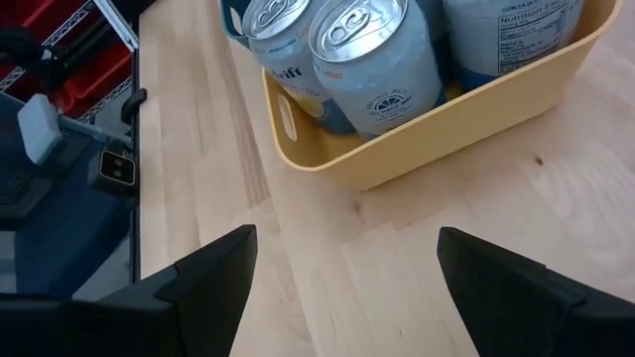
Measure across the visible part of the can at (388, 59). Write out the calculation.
Actual span ≈ 6.1 cm
Edges: (319, 77), (432, 49)
Apparent span = √((432 − 319)² + (77 − 49)²) = 116 px
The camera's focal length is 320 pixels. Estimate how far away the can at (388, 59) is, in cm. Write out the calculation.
Distance = focal length × actual span ÷ apparent span = 320 × 6.1 ÷ 116 = 16.8 cm
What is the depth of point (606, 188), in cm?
19.2
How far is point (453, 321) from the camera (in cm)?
20.3
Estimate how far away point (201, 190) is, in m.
0.36
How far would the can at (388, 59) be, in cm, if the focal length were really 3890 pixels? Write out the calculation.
Distance = focal length × actual span ÷ apparent span = 3890 × 6.1 ÷ 116 = 204.6 cm
